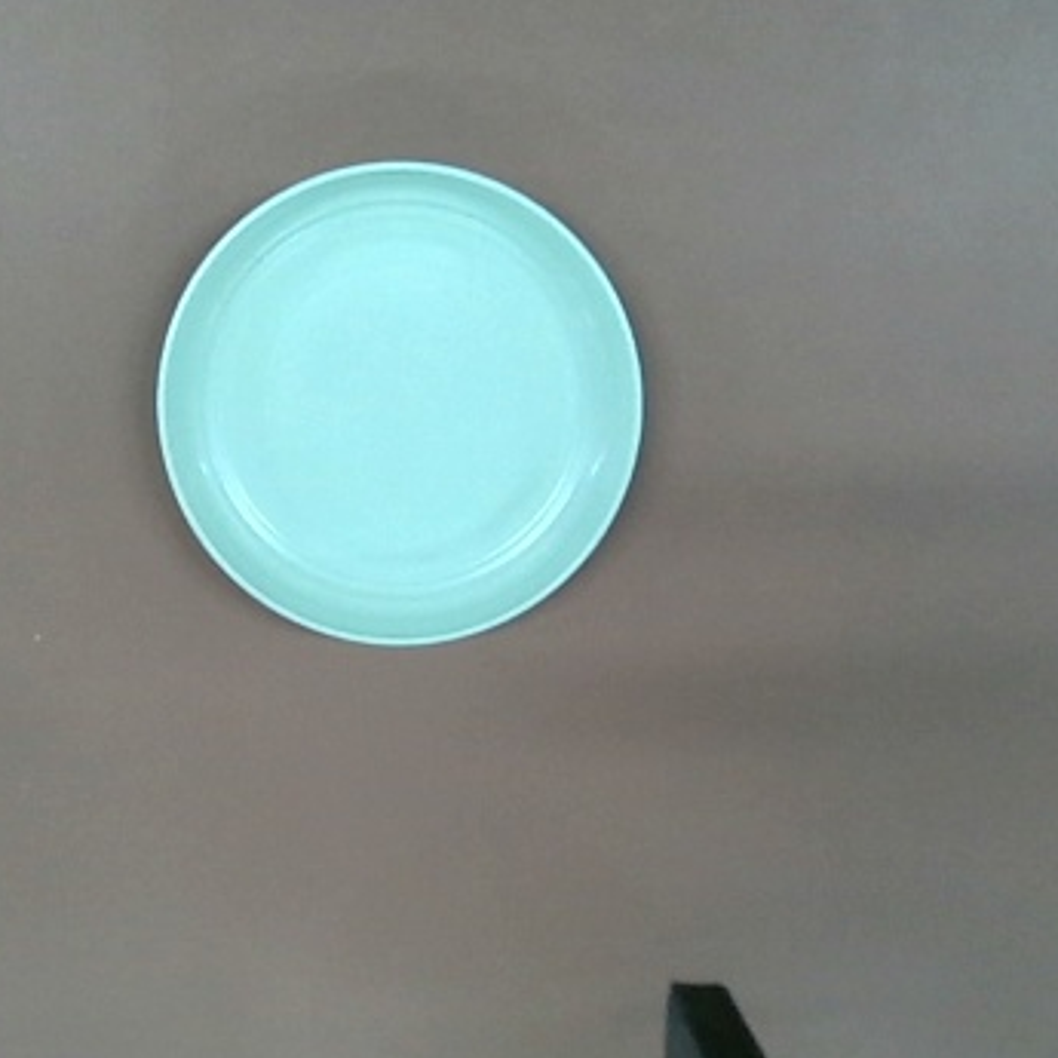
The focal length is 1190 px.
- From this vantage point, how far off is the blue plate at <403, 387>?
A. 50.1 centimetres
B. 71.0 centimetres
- A.
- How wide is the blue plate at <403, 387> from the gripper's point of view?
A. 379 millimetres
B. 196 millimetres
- B.
